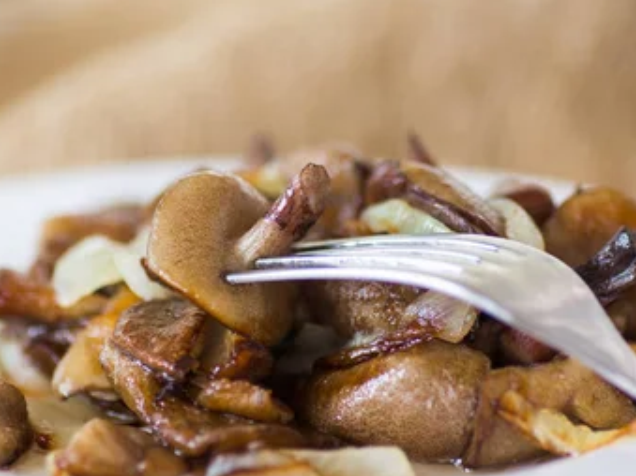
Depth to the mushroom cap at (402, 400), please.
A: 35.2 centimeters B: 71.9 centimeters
A
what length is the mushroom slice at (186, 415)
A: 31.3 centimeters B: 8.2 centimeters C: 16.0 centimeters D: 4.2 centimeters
D
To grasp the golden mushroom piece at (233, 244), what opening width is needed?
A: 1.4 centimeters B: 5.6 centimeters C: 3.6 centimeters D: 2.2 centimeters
C
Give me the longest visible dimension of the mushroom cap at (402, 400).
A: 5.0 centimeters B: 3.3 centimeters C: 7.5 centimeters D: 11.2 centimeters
B
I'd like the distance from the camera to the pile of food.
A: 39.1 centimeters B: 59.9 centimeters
A
